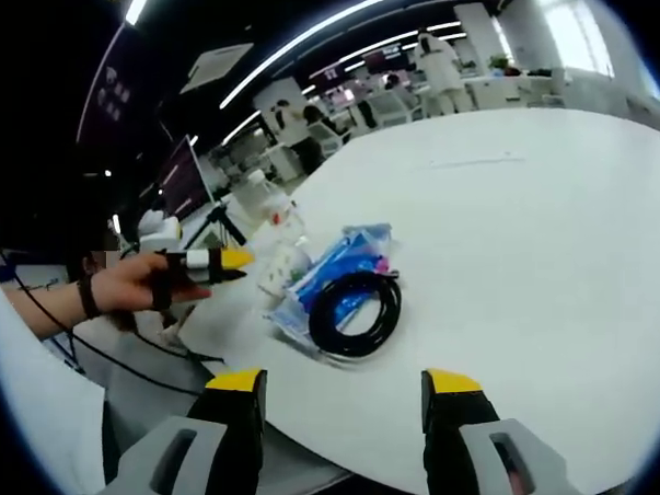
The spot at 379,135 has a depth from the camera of 39 in.
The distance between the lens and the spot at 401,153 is 26 in.
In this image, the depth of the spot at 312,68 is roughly 133 in.
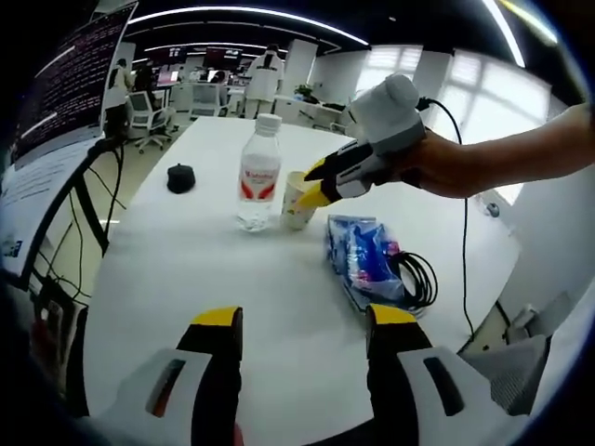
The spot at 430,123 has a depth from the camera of 92 in.
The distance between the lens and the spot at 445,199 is 31 in.
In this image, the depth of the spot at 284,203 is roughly 13 in.
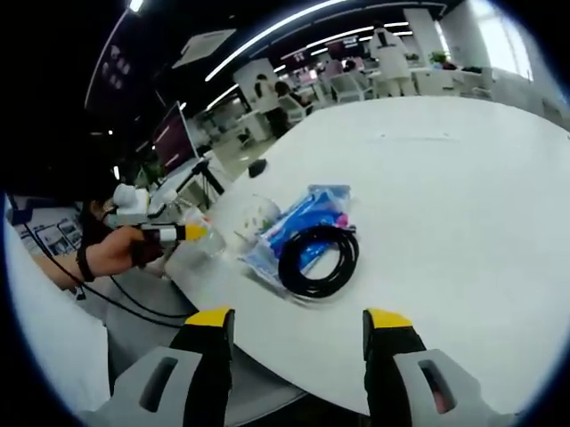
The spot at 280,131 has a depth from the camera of 131 in.
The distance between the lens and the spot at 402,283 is 8 in.
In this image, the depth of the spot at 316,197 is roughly 13 in.
